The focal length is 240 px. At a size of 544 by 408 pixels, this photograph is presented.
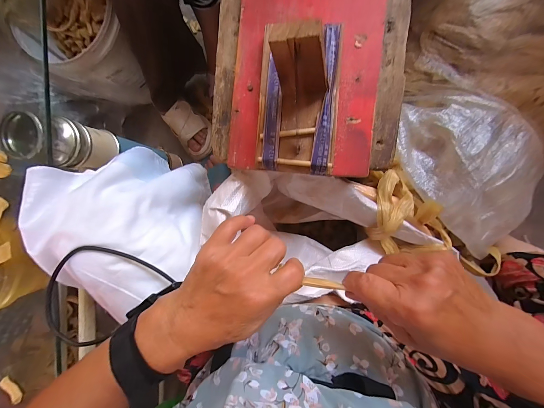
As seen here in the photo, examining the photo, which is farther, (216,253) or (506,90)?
(506,90)

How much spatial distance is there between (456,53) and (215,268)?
1.896 ft

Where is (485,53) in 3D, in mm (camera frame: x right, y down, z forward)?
(383, -271, 438)

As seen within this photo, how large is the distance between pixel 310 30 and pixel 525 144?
418mm

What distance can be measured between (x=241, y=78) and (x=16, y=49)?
658 millimetres

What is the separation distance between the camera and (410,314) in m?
0.179

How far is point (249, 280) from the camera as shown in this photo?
207 millimetres

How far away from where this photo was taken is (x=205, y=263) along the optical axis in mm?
217

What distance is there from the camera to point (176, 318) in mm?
213

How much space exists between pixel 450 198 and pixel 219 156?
371mm

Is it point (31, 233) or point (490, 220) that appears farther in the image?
point (490, 220)

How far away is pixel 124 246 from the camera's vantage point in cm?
29.8

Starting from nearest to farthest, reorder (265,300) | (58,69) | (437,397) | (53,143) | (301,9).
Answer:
1. (265,300)
2. (301,9)
3. (437,397)
4. (53,143)
5. (58,69)

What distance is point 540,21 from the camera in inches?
16.14

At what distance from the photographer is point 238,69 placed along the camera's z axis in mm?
299

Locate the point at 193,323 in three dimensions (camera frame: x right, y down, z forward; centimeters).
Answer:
(-6.7, 10.3, 21.1)

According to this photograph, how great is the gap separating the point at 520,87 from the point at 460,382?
488mm

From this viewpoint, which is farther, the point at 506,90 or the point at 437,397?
the point at 506,90

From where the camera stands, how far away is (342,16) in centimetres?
27.7

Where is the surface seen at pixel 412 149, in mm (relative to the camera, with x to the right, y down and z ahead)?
(247, -95, 428)

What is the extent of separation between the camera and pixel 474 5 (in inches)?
17.18

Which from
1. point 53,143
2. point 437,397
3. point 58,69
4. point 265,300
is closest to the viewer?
point 265,300

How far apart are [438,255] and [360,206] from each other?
19.2 centimetres
